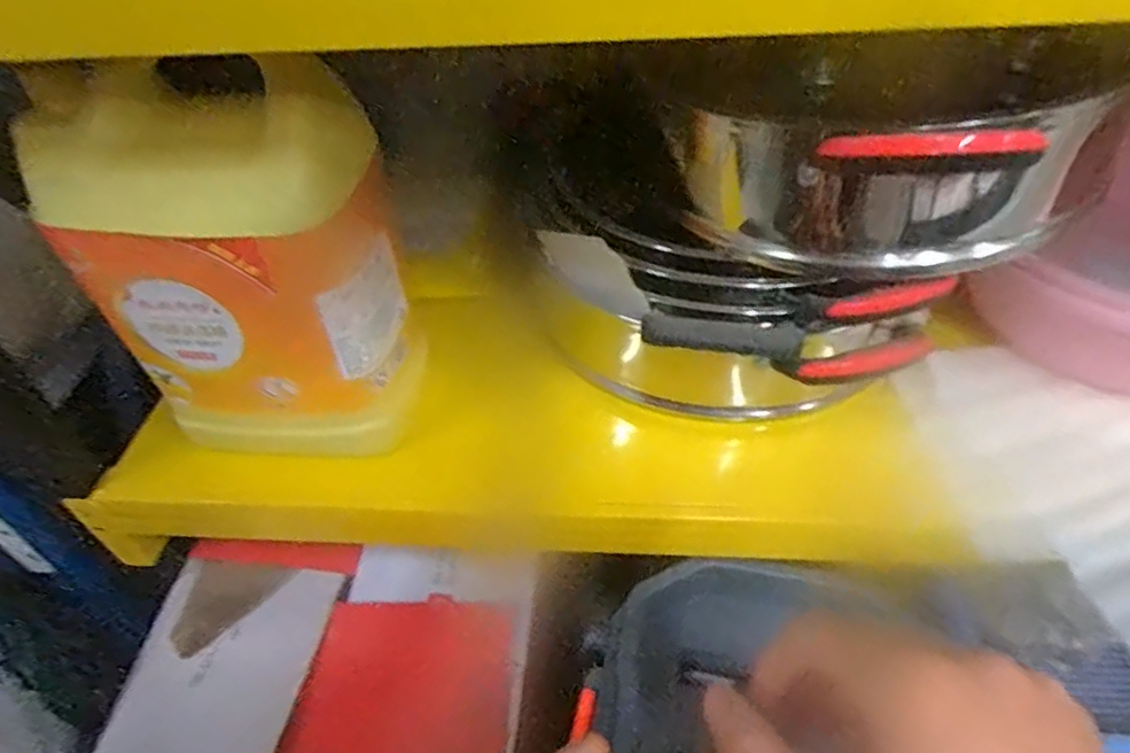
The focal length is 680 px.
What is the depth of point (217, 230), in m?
0.392
